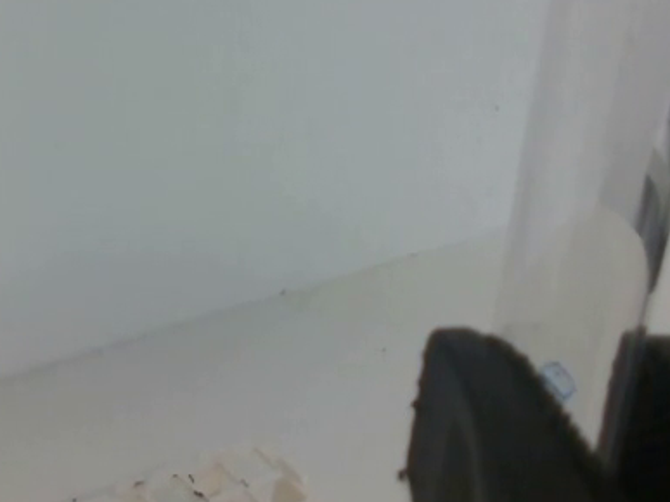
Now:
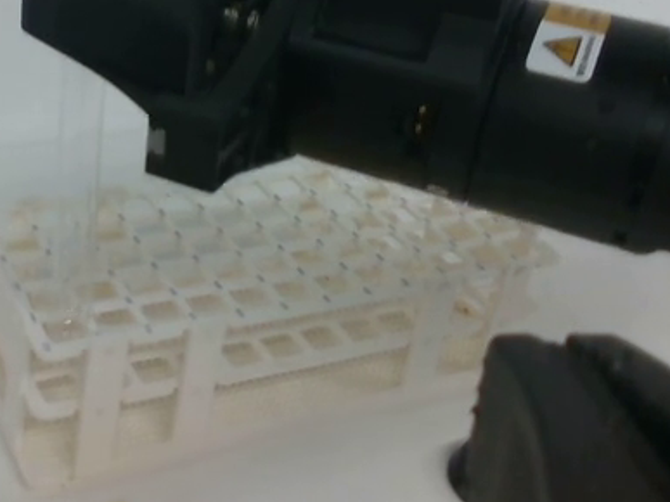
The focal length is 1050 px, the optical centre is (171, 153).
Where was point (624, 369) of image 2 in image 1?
on the gripper
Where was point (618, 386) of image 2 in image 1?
on the gripper
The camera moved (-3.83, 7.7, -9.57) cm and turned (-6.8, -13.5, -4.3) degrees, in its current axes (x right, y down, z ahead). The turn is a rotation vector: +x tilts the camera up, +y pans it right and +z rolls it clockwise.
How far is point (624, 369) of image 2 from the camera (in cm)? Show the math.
In image 1: it moves with the camera, so can't triangulate
Depth ≈ 10.5 cm
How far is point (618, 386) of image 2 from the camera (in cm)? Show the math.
In image 1: it moves with the camera, so can't triangulate
Depth ≈ 10.1 cm
